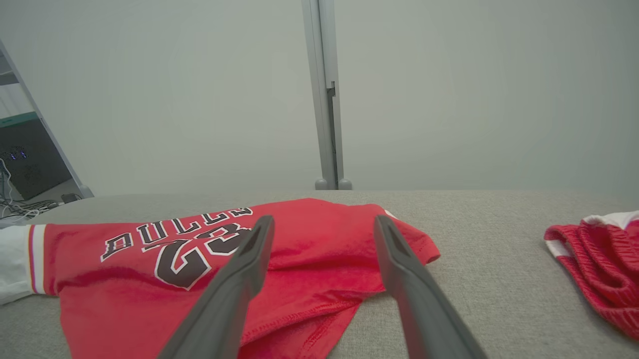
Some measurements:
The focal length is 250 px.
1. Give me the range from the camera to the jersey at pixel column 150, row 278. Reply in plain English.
Seen from the camera, the jersey at pixel column 150, row 278 lies at a depth of 21.2 centimetres.
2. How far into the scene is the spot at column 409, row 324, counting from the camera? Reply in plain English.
From the viewpoint of this photo, the spot at column 409, row 324 is 6.8 centimetres away.
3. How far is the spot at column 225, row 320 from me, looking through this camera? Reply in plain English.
The estimated depth of the spot at column 225, row 320 from the camera is 6.2 centimetres.
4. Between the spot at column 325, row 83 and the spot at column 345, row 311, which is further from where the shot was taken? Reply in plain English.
Measured from the camera, the farther of the spot at column 345, row 311 and the spot at column 325, row 83 is the spot at column 325, row 83.
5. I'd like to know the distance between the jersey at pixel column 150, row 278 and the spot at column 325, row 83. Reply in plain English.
The vector from the jersey at pixel column 150, row 278 to the spot at column 325, row 83 has a length of 56.4 centimetres.
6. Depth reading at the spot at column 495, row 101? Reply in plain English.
The picture puts the spot at column 495, row 101 at a depth of 54.7 centimetres.
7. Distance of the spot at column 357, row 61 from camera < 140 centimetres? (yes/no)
Yes.
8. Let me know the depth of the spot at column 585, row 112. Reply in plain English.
The distance from the camera to the spot at column 585, row 112 is 51.7 centimetres.
